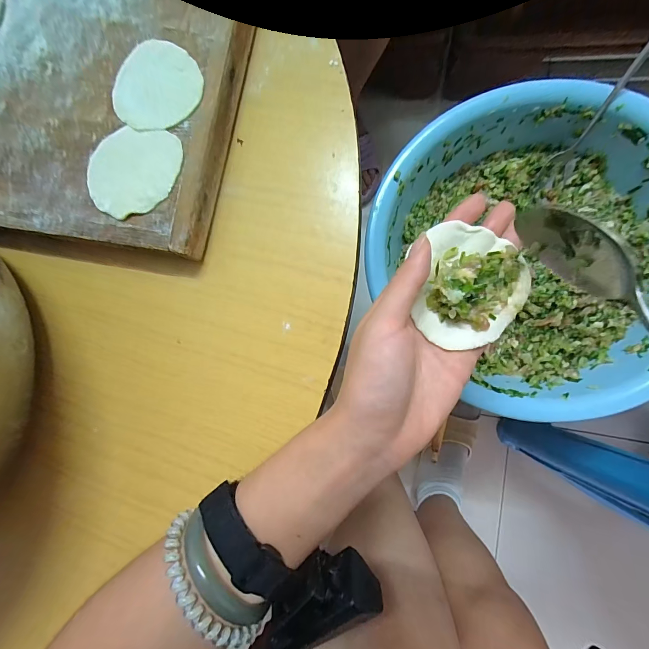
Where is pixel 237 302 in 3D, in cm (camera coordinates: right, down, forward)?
(-6.8, -1.7, 26.0)

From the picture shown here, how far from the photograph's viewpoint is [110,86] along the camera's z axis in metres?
0.258

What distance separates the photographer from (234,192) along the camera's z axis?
0.869 ft

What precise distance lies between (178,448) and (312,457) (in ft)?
0.434

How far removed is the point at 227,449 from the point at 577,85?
0.471 metres

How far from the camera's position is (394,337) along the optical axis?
17.3 cm

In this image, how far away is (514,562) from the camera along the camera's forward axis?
0.649m

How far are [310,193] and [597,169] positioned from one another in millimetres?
348

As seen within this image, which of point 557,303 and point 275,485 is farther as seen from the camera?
point 557,303

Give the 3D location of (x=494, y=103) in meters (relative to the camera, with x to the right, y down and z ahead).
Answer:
(0.179, -0.232, 0.349)

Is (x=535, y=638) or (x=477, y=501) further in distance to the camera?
(x=477, y=501)

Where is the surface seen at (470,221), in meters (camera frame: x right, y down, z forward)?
(0.094, -0.066, 0.213)

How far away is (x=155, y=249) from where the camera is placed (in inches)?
9.82

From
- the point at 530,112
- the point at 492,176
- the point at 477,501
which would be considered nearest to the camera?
the point at 530,112

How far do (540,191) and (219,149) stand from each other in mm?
360

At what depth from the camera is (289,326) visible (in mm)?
249

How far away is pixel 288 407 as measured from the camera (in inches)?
9.63

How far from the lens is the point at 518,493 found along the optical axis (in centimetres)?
66.3

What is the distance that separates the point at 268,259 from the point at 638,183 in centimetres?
40.5

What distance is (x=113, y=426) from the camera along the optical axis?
0.270m

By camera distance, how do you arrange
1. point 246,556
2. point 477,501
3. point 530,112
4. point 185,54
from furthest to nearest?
point 477,501 → point 530,112 → point 185,54 → point 246,556

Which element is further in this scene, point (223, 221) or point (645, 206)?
point (645, 206)

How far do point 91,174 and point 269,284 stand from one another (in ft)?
0.526
